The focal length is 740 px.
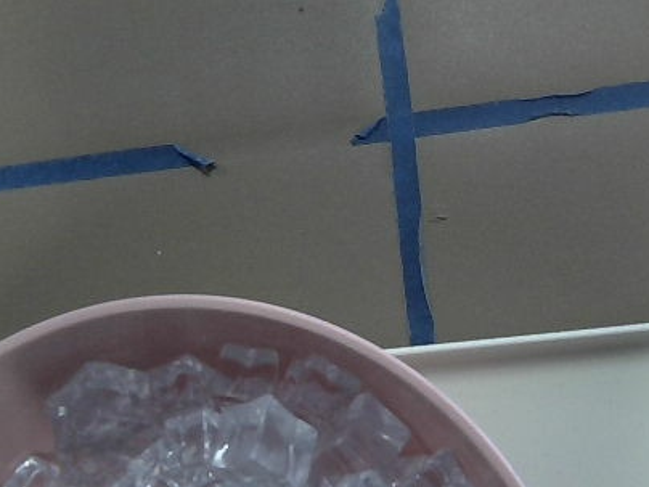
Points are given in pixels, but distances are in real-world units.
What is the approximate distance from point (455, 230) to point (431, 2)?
3.59 inches

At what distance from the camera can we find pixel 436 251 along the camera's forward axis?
284mm

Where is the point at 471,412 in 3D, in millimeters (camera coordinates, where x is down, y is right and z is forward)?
(63, 55, 272)

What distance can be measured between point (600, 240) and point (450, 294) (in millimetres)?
60

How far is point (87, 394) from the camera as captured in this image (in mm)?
232

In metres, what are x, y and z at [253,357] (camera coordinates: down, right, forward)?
(0.036, -0.022, 0.233)

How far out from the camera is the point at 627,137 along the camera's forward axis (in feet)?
0.92

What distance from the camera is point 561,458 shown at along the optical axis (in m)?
0.27

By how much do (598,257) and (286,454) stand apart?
0.14 m

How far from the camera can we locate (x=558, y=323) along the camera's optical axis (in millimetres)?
274

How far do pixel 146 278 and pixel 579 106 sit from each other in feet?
0.59

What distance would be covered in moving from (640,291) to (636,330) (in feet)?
0.05

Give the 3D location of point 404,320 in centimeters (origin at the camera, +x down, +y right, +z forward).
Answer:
(3.0, 3.1, 28.3)

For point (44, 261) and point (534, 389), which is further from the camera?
point (44, 261)

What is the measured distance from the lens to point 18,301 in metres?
0.30

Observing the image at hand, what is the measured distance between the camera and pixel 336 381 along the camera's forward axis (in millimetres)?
225

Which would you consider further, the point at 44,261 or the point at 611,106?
the point at 44,261

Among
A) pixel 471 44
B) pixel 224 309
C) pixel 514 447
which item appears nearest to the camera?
pixel 224 309

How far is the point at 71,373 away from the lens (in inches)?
8.99

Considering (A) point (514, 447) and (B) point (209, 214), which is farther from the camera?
(B) point (209, 214)

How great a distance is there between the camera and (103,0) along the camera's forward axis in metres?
0.31

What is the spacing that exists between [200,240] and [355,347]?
13.0cm

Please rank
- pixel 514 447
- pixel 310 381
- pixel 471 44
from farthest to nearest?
1. pixel 471 44
2. pixel 514 447
3. pixel 310 381
